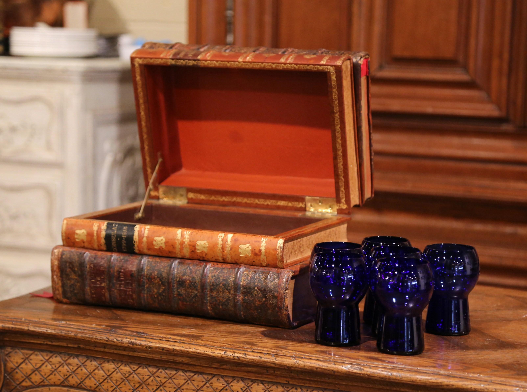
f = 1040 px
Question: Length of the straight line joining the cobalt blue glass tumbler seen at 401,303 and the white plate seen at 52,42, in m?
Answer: Roughly 1.253 meters

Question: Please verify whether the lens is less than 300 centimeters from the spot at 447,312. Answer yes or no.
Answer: Yes

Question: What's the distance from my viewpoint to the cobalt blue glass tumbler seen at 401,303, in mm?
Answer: Roughly 1478 millimeters

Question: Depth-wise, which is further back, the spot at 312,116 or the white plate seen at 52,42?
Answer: The white plate seen at 52,42

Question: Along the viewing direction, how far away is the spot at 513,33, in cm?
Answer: Roughly 218.0 centimeters

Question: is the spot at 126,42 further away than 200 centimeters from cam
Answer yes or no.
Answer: Yes

